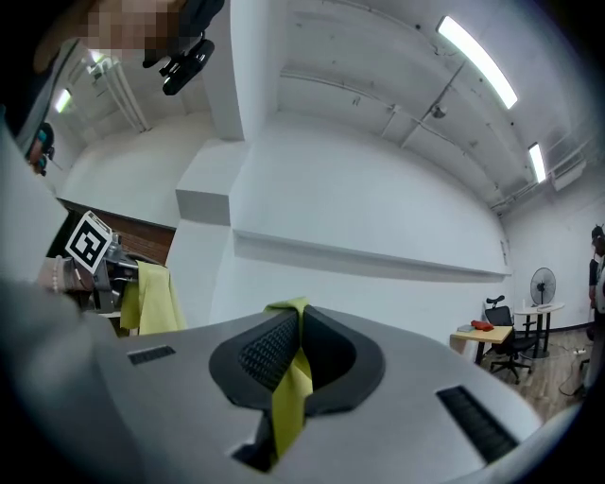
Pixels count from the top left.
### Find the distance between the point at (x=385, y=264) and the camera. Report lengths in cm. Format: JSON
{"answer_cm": 112}

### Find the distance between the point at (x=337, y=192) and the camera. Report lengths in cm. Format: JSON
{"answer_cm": 110}

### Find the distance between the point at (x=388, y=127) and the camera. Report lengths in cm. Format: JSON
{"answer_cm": 131}

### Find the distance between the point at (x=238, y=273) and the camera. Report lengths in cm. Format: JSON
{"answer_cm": 94}

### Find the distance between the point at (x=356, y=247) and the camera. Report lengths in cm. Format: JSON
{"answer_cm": 96}

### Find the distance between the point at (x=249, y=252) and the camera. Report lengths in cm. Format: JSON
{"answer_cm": 100}

